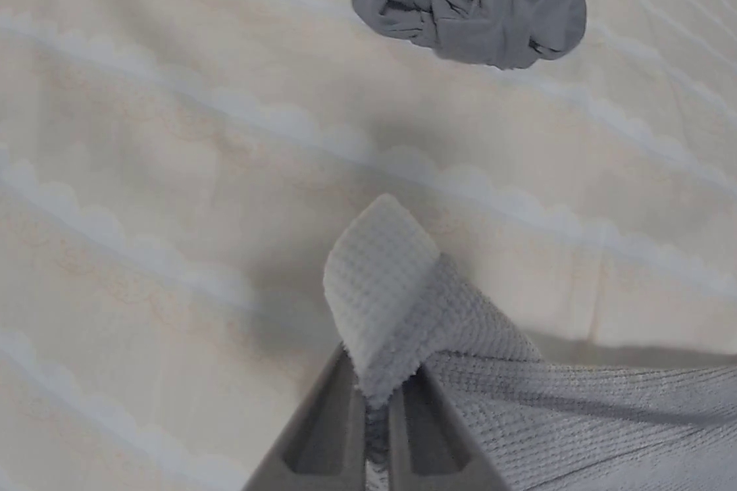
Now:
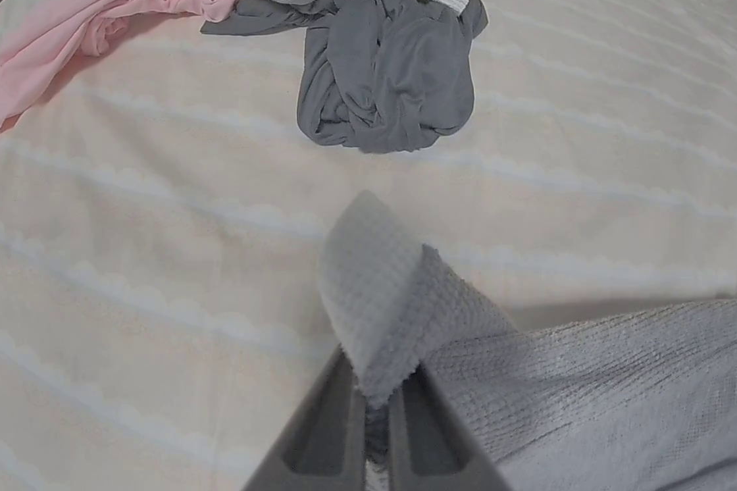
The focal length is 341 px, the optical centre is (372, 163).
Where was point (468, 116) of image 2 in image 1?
[577, 41]
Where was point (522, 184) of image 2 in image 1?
[629, 145]
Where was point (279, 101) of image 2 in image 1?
out of view
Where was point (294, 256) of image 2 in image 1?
[326, 189]
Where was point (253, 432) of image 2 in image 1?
[235, 438]
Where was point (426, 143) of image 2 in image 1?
[523, 63]
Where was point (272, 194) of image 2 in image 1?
[303, 92]
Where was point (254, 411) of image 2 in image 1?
[239, 411]
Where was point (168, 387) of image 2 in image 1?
[120, 359]
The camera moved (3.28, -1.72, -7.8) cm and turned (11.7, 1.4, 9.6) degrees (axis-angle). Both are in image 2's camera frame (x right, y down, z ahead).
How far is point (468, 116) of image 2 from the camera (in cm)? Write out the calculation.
In image 1: (577, 41)
Lens distortion: too large to triangulate
Depth by eye ~ 28.7 cm
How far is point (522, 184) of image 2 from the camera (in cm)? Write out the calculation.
In image 1: (629, 145)
Lens distortion: too large to triangulate
Depth by eye ~ 26.4 cm
